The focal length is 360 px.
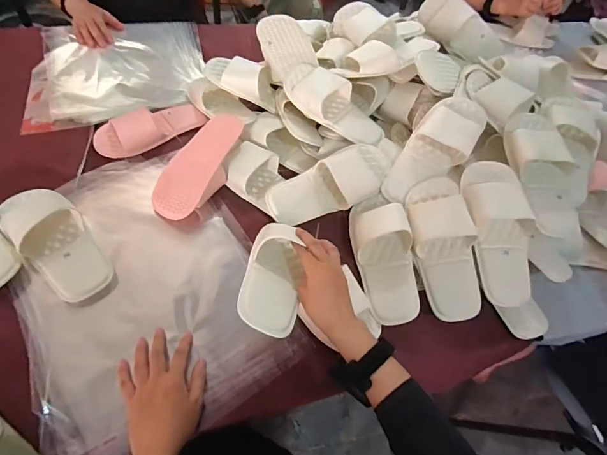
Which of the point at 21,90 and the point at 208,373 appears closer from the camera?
the point at 208,373

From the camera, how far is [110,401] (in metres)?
0.46

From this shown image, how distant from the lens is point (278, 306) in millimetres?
464

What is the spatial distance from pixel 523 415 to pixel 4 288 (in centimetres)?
132.9

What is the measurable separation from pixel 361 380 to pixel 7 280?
0.51 m

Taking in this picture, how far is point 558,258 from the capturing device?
1.985ft

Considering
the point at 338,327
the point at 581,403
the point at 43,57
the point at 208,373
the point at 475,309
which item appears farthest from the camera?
the point at 43,57

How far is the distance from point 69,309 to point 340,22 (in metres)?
0.76

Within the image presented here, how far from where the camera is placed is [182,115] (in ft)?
2.48

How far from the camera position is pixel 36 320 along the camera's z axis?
1.645ft

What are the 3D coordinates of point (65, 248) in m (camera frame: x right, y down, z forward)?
(-0.368, 0.032, 0.561)

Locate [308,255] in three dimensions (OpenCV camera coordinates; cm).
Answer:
(0.7, 3.9, 49.5)

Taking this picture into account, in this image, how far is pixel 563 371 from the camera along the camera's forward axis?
0.76 metres

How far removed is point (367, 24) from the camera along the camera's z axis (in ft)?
2.53

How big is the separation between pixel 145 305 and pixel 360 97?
0.59m

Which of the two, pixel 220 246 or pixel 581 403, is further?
pixel 581 403

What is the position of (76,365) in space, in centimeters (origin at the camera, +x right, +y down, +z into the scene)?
(-30.5, 18.6, 48.8)

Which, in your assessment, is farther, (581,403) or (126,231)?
(581,403)

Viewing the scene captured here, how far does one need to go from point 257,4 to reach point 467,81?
865 millimetres

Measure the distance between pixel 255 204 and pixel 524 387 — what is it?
1019 millimetres

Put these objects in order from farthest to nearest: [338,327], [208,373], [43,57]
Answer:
[43,57] → [208,373] → [338,327]

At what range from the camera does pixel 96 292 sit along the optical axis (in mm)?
536

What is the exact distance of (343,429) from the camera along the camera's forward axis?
1048 millimetres
